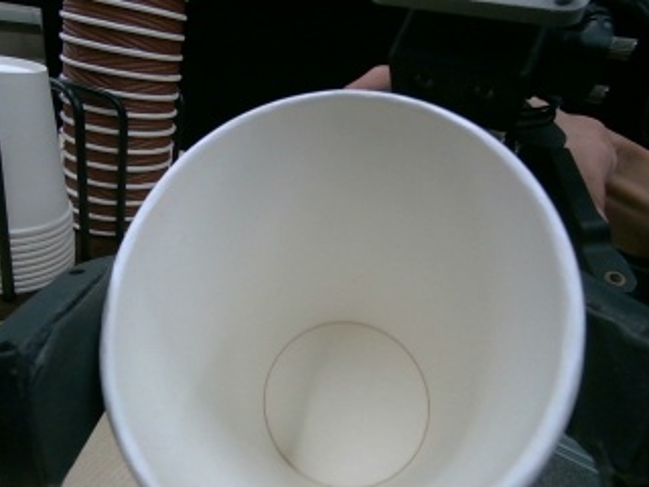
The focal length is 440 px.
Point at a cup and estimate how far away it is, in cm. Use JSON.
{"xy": [345, 305], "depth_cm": 12.6}
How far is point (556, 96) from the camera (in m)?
0.162
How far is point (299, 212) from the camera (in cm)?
10.3
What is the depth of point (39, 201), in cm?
26.4
